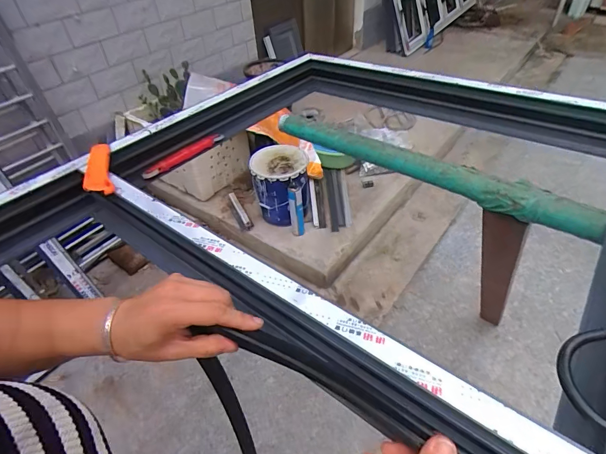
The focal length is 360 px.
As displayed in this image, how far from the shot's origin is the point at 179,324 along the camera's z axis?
0.323 meters

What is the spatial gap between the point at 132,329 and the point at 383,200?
6.061 ft

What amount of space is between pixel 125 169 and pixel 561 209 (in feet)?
2.447

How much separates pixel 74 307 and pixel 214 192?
5.825ft

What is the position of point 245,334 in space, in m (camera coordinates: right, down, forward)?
(-0.055, 0.103, 0.346)

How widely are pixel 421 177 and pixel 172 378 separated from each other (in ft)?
4.529

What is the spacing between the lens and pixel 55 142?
6.295 ft

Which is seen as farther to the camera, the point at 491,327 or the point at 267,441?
the point at 491,327

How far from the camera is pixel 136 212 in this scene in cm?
54.0

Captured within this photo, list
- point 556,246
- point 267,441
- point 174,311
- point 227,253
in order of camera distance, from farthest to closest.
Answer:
point 556,246 → point 267,441 → point 227,253 → point 174,311

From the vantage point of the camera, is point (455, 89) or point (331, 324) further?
point (455, 89)

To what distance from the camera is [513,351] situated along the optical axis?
150.1 centimetres

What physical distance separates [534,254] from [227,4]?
2.497m

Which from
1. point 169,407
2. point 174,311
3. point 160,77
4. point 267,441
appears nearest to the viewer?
point 174,311

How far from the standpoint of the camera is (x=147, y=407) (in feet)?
4.831

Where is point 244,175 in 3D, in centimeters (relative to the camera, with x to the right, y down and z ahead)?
(-34.6, -30.5, 211.9)

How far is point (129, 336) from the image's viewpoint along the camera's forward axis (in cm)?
33.3

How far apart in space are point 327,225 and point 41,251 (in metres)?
1.290

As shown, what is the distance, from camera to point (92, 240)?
201.9 cm

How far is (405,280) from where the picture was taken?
1773mm

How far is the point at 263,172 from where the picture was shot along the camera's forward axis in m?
1.777

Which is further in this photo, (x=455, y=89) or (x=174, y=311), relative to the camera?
(x=455, y=89)

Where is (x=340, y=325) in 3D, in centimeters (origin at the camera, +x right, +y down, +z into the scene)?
(3.6, 9.4, 34.4)
